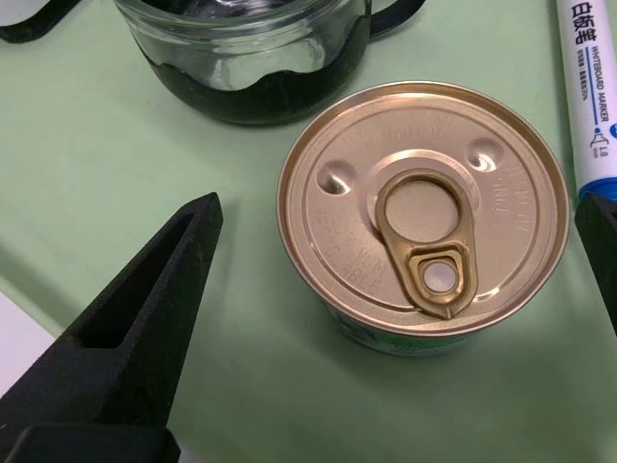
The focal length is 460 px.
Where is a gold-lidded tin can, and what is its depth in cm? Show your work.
Pixel: (425, 194)
Edge pixels: (338, 102), (508, 315)
Size in pixels = √((508 − 338)² + (315 − 102)²) = 273 px
Physical size ≈ 6.5 cm
Distance from the camera = focal length × physical size ÷ size in pixels = 460 × 6.5 ÷ 273 = 11.0 cm
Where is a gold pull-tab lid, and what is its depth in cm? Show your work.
Pixel: (434, 264)
Edge pixels: (409, 170), (454, 316)
Size in pixels = √((454 − 409)² + (316 − 170)²) = 153 px
Physical size ≈ 3.5 cm
Distance from the camera = focal length × physical size ÷ size in pixels = 460 × 3.5 ÷ 153 = 10.5 cm
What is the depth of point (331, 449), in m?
0.117
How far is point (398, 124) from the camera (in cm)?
11.5
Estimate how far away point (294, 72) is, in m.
0.129
